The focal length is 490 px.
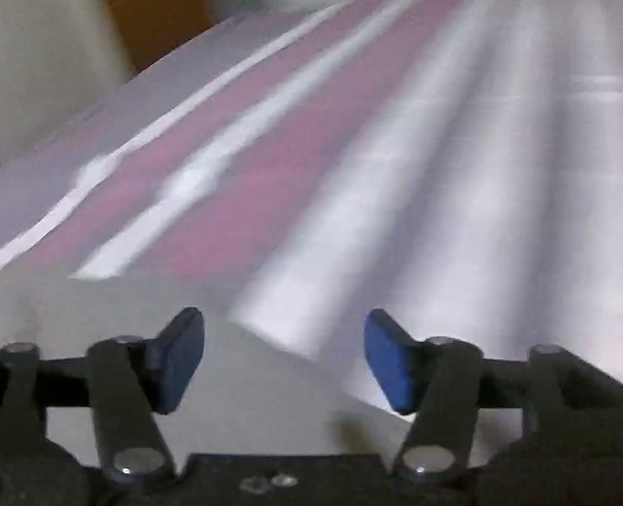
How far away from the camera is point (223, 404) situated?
0.768 feet

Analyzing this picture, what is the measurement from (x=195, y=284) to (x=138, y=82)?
69.4 cm

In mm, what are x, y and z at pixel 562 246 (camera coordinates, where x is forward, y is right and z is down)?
(259, 148, -1)

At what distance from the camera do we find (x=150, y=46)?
2.056m

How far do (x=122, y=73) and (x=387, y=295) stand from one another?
2390 mm

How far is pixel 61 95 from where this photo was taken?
2092 millimetres

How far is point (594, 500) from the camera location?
47mm

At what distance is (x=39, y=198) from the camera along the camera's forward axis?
1.764 feet

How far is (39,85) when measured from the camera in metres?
1.964

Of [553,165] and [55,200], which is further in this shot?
[55,200]

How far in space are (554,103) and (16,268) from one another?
1.735ft

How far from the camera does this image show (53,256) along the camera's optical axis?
1.333ft

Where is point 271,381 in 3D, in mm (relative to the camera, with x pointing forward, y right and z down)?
(242, -20, 66)

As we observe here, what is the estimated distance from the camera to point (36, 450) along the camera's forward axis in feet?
0.178

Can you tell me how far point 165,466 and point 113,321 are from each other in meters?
0.253

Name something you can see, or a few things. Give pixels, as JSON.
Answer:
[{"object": "pale grey flat cloth", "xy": [67, 349]}]

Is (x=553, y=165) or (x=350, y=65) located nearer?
(x=553, y=165)
